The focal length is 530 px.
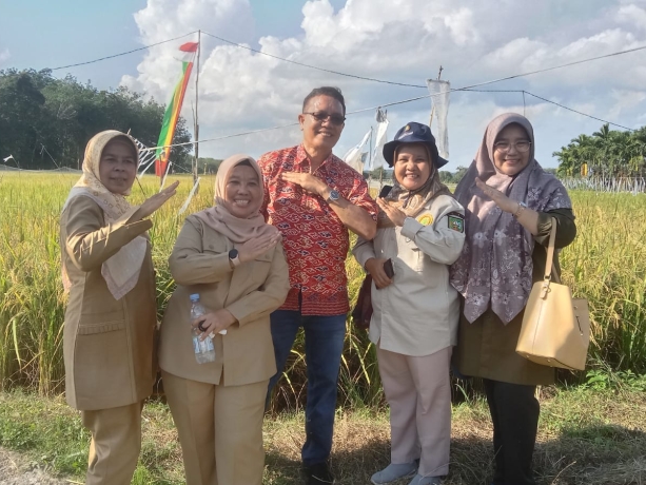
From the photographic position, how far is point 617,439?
3012 mm

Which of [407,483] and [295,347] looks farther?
[295,347]

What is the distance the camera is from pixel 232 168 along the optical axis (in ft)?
7.20

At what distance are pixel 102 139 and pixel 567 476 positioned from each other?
268cm

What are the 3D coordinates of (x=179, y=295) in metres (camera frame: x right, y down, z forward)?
(-0.60, 0.22, 2.20)

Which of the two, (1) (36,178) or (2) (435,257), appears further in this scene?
(1) (36,178)

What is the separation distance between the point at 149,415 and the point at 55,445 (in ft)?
1.94

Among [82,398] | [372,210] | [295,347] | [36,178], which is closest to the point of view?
[82,398]

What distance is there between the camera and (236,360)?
2.12 meters

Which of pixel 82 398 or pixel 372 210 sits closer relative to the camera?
pixel 82 398

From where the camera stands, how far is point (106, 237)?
1.90 meters

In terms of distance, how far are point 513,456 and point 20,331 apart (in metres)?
3.28

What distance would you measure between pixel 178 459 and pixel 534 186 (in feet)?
7.43

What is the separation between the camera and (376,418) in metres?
3.39

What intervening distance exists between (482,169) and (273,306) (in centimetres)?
115

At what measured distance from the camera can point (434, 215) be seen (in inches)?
94.0

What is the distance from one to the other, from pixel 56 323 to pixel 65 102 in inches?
1113

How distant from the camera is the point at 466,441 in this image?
9.80ft

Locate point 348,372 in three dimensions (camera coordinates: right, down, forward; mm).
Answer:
(170, 877, 3550)

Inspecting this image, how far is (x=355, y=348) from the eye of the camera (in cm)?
347

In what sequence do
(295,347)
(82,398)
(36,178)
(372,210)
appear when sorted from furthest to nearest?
1. (36,178)
2. (295,347)
3. (372,210)
4. (82,398)

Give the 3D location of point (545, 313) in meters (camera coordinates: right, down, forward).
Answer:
(0.89, 0.29, 2.12)

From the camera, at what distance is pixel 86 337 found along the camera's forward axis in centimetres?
204
